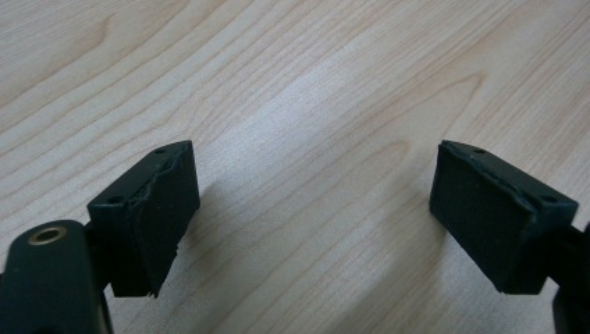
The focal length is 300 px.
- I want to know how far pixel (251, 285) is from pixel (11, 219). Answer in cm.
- approx 8 centimeters
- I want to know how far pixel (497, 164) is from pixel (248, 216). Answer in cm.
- approx 7 centimeters
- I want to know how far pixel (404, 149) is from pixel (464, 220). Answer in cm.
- approx 4 centimeters
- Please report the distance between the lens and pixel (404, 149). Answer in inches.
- Maybe 4 inches.
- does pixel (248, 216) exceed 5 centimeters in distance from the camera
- yep
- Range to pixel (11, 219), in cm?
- I'd estimate 10 centimeters.
